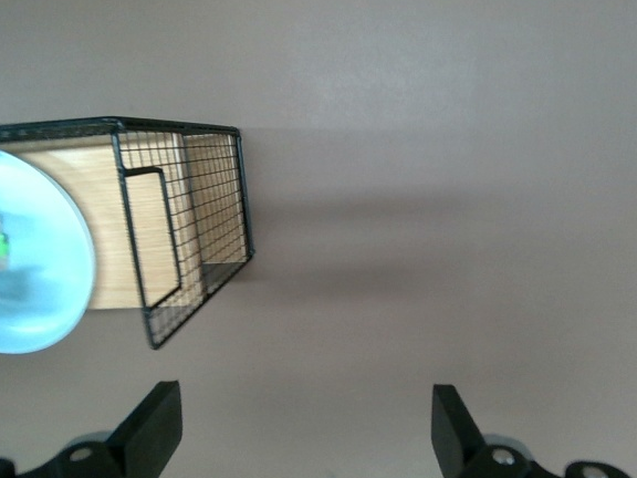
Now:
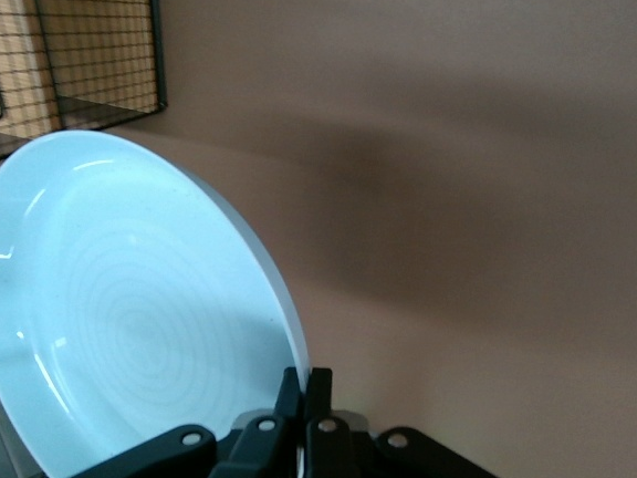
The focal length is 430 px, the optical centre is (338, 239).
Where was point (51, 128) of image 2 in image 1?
[199, 291]
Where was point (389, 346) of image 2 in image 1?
[509, 434]
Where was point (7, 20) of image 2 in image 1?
[178, 202]
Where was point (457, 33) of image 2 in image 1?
[513, 139]
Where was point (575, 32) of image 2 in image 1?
[604, 119]
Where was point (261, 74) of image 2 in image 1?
[346, 206]
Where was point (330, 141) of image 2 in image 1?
[418, 249]
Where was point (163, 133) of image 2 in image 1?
[251, 280]
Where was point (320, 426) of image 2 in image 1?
on the gripper
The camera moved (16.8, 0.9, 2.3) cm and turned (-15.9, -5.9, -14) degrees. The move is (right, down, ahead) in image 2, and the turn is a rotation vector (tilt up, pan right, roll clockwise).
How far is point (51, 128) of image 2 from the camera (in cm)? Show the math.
In image 1: (199, 291)
Lens distortion: small
Without the rotation = (199, 291) rotated by (15.9, 5.9, 14) degrees = (251, 143)
Shift in x = 251 - 51 = 200 px
Pixels from centre = 251 - 338 = -87 px
Depth = (focal length × move right - pixels from centre × move ahead) / shift = (430 × 16.8 - (-87) × 2.3) / 200 = (7224 - (-200.1)) / 200 = 7424.1 / 200 = 37.1 cm
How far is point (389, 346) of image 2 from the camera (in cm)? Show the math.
In image 1: (509, 434)
Lens distortion: small
Without the rotation = (509, 434) rotated by (15.9, 5.9, 14) degrees = (507, 347)
Shift in x = 507 - 389 = 118 px
Pixels from centre = 507 - 338 = 169 px
Depth = (focal length × move right - pixels from centre × move ahead) / shift = (430 × 16.8 - 169 × 2.3) / 118 = (7224 - 388.7) / 118 = 6835.3 / 118 = 57.9 cm
